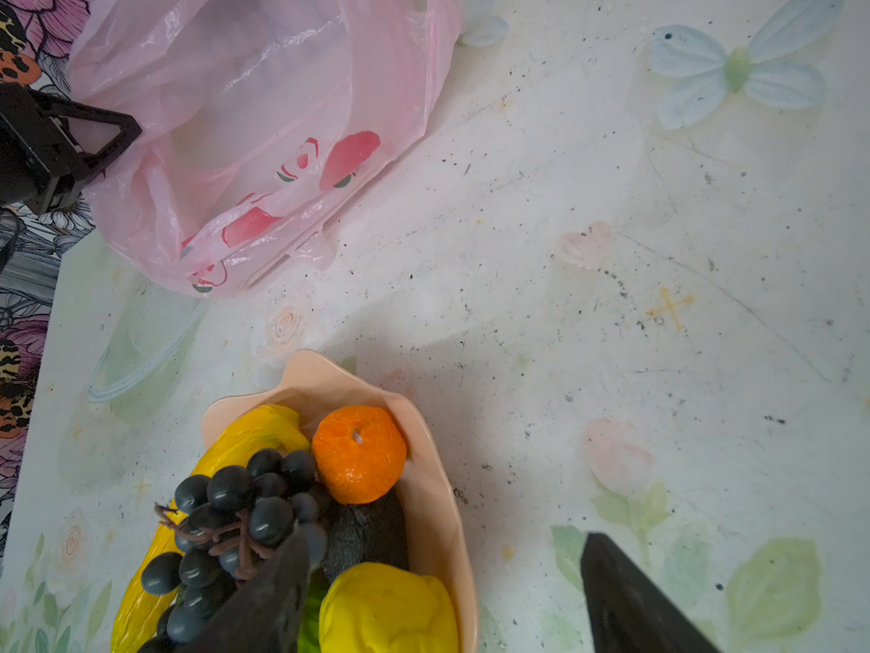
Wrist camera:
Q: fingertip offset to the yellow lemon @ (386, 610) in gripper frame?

28 mm left, 86 mm down and 34 mm forward

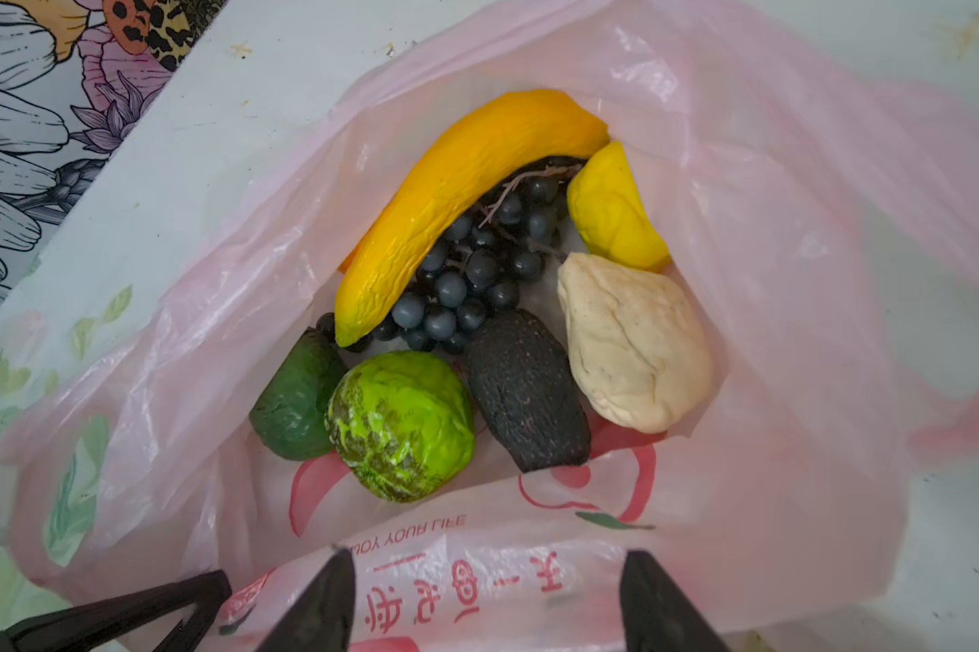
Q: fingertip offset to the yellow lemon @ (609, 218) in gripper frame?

56 mm right, 25 mm up and 155 mm forward

